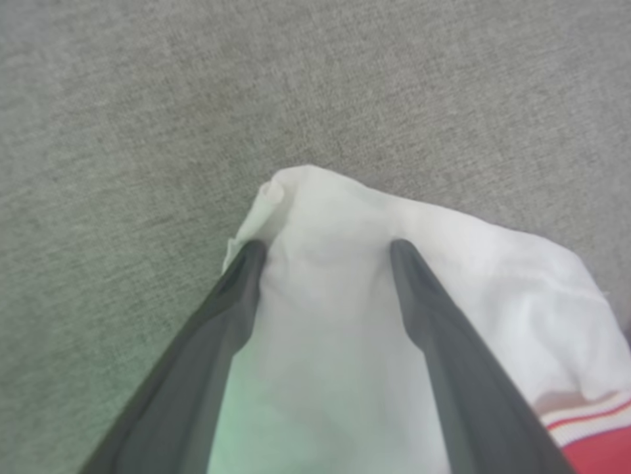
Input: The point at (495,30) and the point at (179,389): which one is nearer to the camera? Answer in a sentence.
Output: Checking the point at (495,30) against the point at (179,389), the one with less depth is the point at (179,389).
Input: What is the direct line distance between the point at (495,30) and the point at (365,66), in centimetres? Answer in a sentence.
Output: The straight-line distance between the point at (495,30) and the point at (365,66) is 4.8 centimetres.
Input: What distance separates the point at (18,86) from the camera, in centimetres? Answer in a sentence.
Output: The point at (18,86) has a depth from the camera of 8.9 centimetres.
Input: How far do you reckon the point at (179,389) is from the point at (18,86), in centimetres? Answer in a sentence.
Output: The Euclidean distance from the point at (179,389) to the point at (18,86) measures 9.3 centimetres.
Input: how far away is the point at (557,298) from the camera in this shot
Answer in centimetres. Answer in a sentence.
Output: The point at (557,298) has a depth from the camera of 11.0 centimetres.
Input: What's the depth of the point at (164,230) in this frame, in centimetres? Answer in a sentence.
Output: The point at (164,230) has a depth from the camera of 9.5 centimetres.
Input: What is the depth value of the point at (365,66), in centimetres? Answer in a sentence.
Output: Looking through the camera, the point at (365,66) is about 9.6 centimetres away.
